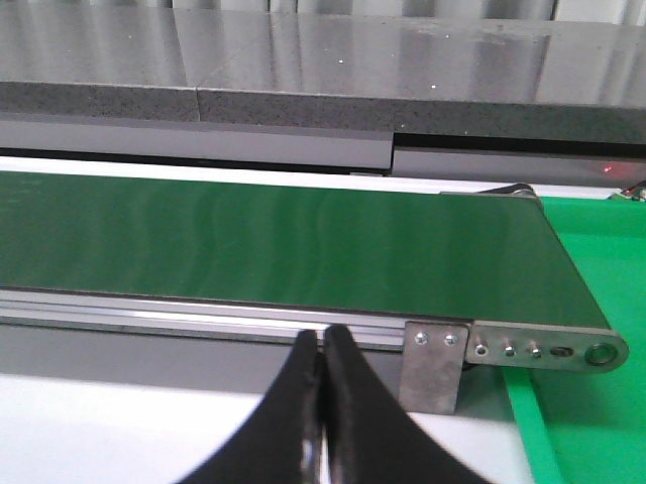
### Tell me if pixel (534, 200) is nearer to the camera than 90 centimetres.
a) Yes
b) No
a)

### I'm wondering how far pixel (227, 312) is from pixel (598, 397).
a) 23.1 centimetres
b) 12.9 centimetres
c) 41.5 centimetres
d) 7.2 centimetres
a)

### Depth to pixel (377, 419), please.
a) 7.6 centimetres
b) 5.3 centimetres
a)

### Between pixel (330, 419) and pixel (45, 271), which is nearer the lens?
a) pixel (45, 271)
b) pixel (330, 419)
b)

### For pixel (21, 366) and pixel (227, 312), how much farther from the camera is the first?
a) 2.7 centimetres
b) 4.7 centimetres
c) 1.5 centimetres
b)

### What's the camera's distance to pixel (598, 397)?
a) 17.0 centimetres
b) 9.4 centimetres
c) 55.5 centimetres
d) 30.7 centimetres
d)

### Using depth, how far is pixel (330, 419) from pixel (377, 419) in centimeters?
1.8 centimetres

